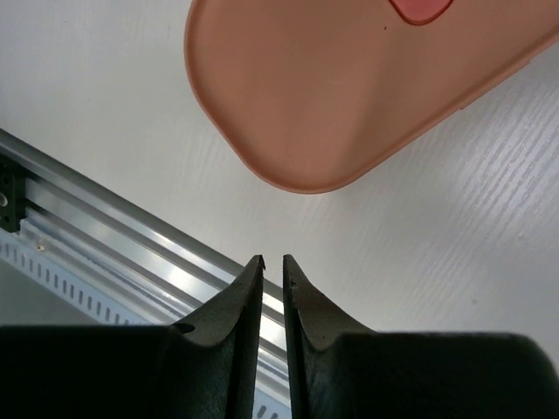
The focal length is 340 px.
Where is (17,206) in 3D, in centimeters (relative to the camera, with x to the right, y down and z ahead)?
(-23.7, -0.5, 30.7)

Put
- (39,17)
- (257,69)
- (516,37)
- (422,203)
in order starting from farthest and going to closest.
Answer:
1. (39,17)
2. (422,203)
3. (257,69)
4. (516,37)

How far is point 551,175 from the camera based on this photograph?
162 millimetres

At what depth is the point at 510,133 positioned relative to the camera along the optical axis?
162 millimetres

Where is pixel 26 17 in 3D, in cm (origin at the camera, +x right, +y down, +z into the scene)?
(-18.2, -14.0, 24.4)

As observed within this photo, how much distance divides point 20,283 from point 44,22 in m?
0.271

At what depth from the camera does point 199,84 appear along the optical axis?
0.505ft

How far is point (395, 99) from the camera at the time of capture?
130mm

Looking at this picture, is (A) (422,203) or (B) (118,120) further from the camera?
(B) (118,120)

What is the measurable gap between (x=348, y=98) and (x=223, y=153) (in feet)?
0.354

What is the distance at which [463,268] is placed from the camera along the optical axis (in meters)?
0.191

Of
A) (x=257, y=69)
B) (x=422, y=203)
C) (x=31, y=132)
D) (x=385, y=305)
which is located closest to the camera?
(x=257, y=69)

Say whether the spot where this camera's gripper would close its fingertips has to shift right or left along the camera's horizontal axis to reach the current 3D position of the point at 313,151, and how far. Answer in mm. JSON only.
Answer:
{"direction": "right", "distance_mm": 18}

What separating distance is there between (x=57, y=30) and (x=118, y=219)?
0.142 metres

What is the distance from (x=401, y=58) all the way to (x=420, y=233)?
0.103m

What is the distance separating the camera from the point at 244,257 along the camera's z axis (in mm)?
244

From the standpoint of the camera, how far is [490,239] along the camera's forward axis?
0.593 ft

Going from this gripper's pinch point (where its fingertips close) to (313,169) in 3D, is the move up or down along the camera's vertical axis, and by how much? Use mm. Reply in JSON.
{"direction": "up", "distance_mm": 39}

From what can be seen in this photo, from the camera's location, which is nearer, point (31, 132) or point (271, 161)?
point (271, 161)

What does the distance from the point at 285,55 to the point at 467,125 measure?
3.82 inches

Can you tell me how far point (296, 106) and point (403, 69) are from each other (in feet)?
0.144

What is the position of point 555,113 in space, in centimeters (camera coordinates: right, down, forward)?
(12.5, -4.5, 15.4)

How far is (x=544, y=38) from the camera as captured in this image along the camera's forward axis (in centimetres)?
10.8

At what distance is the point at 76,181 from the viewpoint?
0.281 m

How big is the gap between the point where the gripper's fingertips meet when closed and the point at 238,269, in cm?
10.6

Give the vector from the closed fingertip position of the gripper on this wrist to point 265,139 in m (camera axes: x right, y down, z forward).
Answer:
(-0.002, -0.053, 0.003)

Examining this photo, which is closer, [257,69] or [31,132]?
[257,69]
